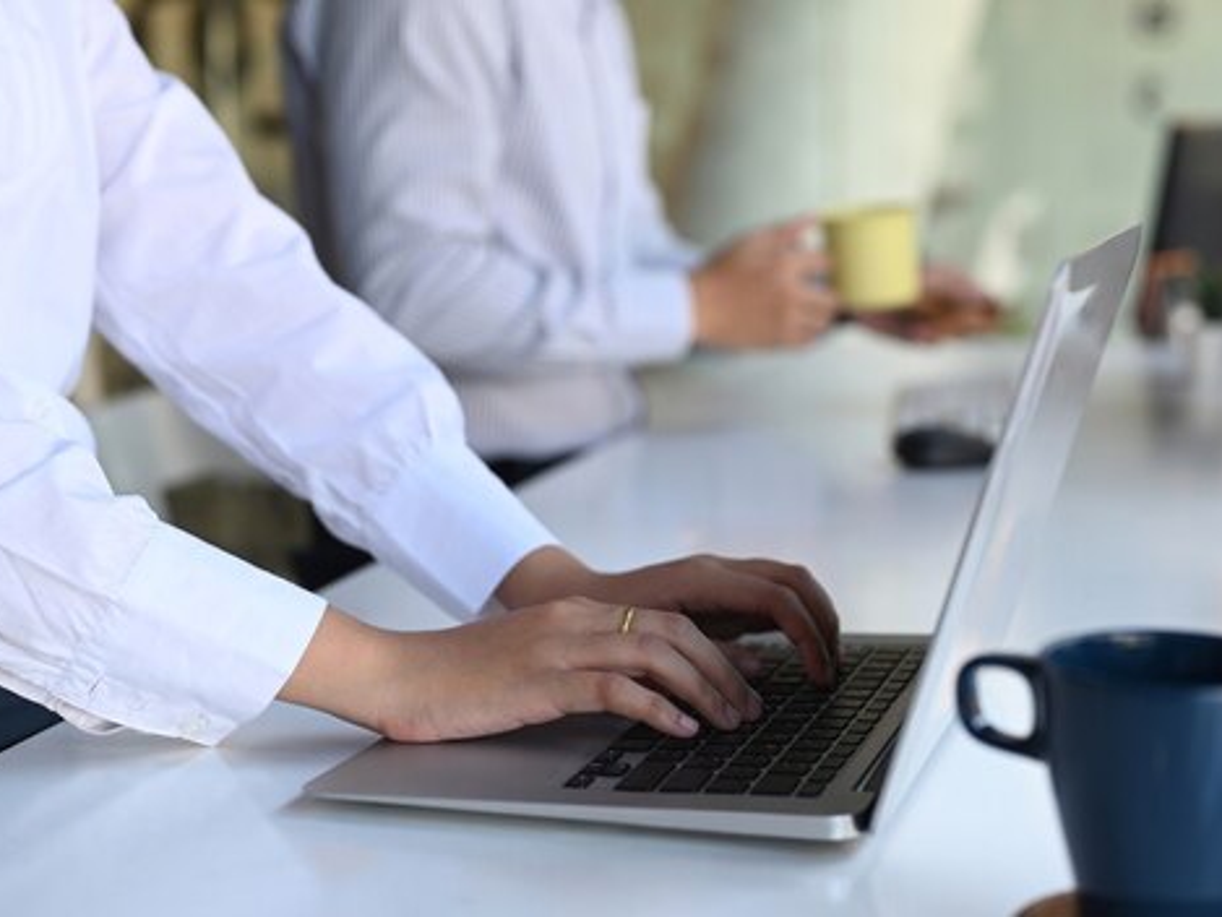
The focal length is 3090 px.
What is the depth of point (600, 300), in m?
2.75
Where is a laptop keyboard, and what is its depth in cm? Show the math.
Location: (767, 741)
Edge pixels: (571, 788), (921, 663)
Apparent size = sqrt((921 - 571)^2 + (788 - 663)^2) = 372 px
Physical size ≈ 17.6 cm
Depth = focal length * physical size / apparent size = 3090 * 17.6 / 372 = 146.2 cm
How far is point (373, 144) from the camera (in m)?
2.62
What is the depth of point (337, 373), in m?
1.82
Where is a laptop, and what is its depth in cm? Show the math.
Location: (806, 728)
Edge pixels: (321, 798), (1134, 259)
Apparent size = sqrt((1134 - 321)^2 + (798 - 259)^2) = 975 px
Physical size ≈ 44.7 cm
Depth = focal length * physical size / apparent size = 3090 * 44.7 / 975 = 141.7 cm
